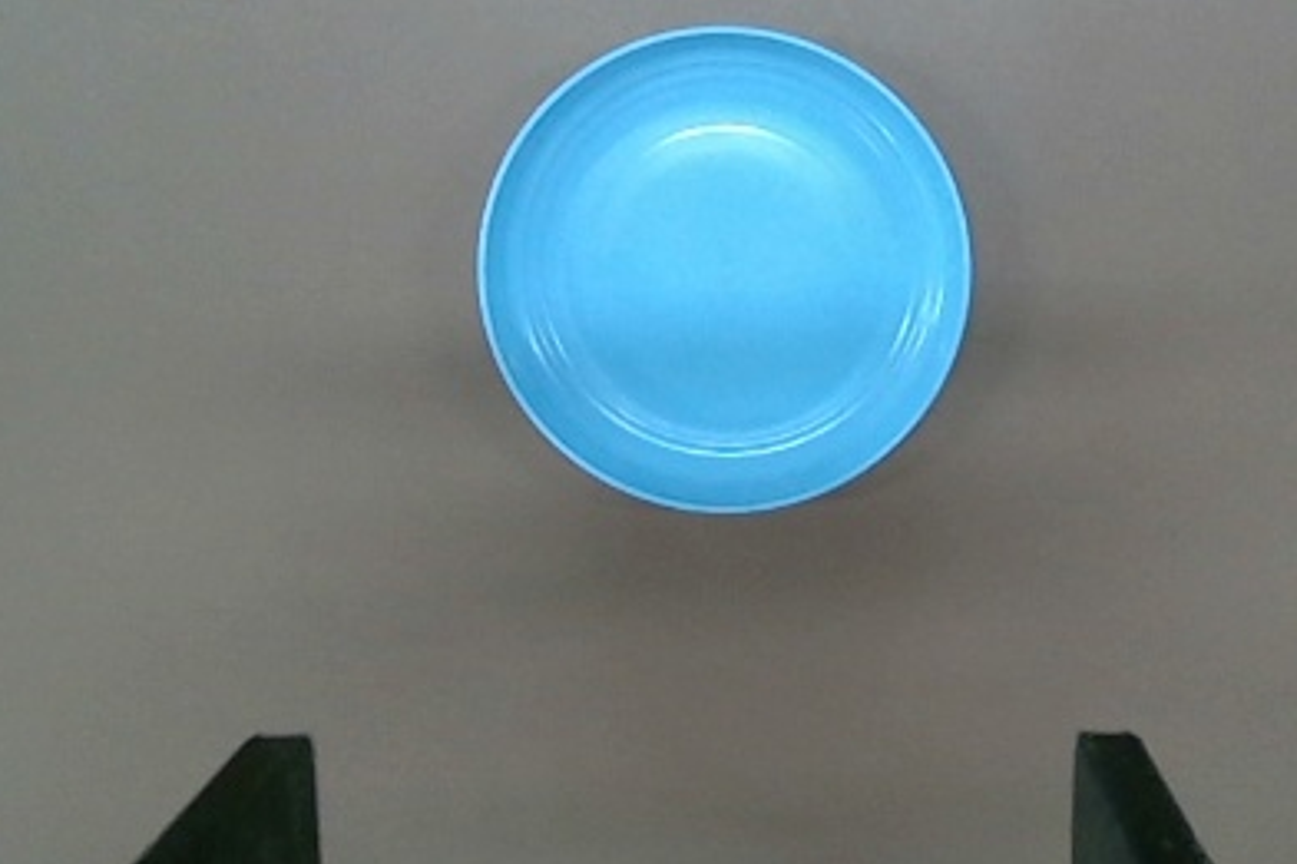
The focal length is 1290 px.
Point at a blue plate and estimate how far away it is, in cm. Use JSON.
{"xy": [722, 253], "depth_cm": 53.1}
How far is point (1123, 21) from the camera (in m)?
0.522
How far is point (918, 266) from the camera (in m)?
0.526
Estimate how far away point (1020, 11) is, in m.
0.521
